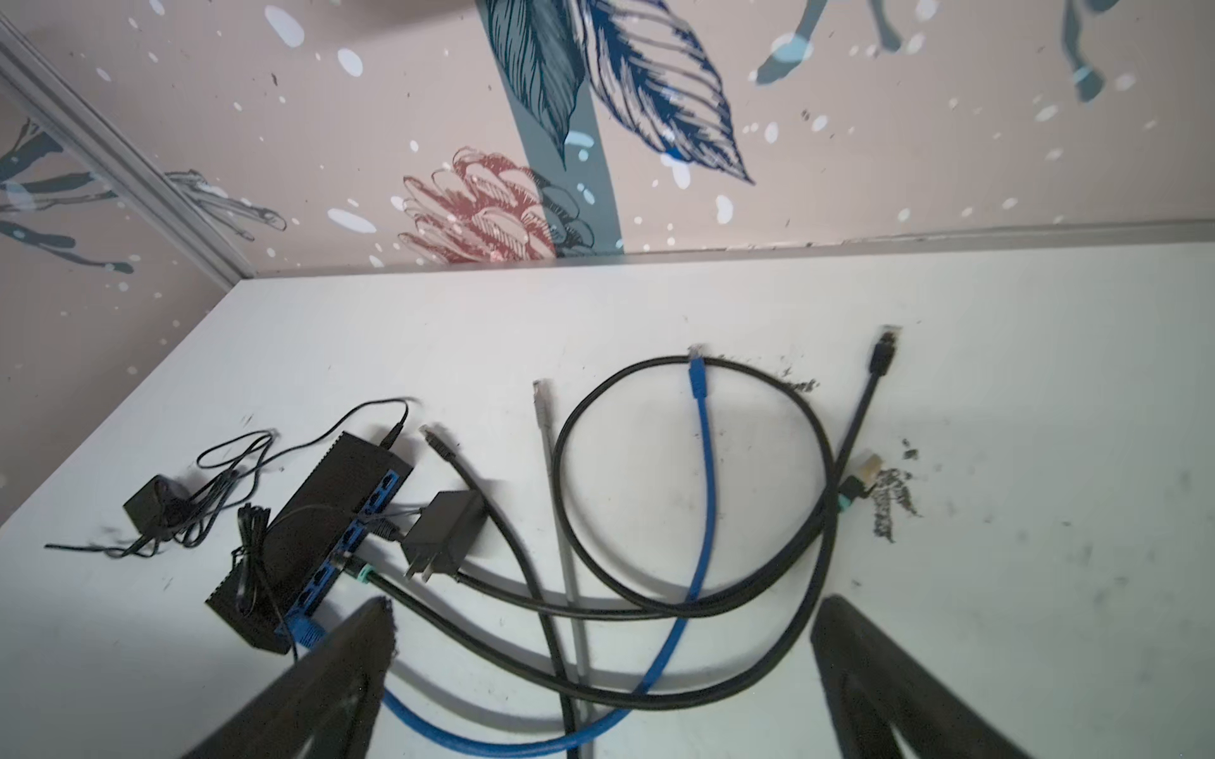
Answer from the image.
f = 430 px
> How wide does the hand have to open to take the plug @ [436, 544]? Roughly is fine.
It measures about 4 cm.
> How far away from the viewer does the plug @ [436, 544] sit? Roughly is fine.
Somewhere near 27 cm.
